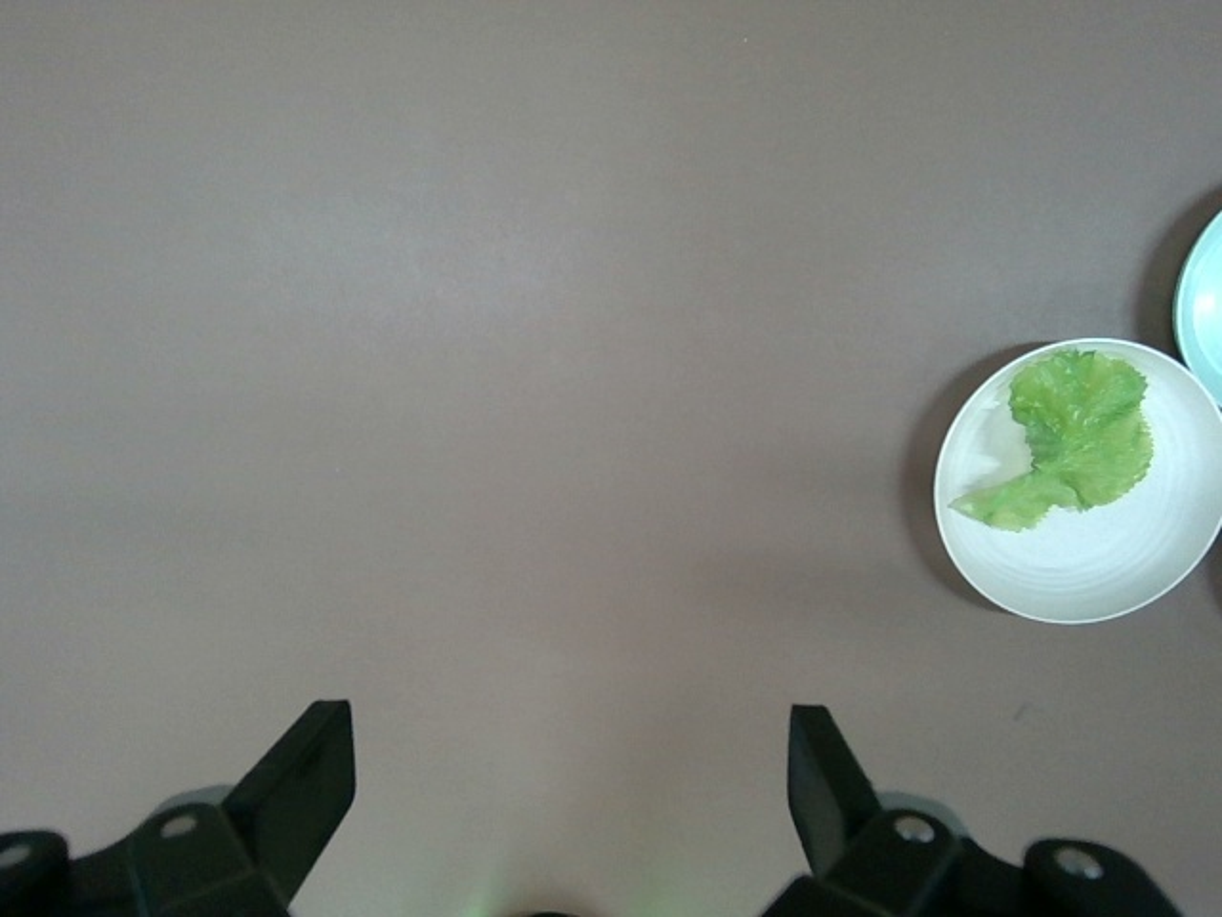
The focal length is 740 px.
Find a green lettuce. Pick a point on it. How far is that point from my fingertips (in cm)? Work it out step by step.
Where the fingertips would meet: pixel (570, 746), depth: about 16.4 cm
Green lettuce: pixel (1075, 402), depth: about 56.1 cm
Ahead = object depth - fingertip depth = 56.1 - 16.4 = 39.7 cm
Right of the fingertips: about 36.1 cm
Down from the fingertips: about -11.2 cm
Total distance = sqrt(ahead^2 + right^2 + down^2) = sqrt(39.7^2 + 36.1^2 + (-11.2)^2) = 54.8 cm
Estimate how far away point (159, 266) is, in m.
0.609
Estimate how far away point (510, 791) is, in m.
0.664
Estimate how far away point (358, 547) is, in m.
0.637
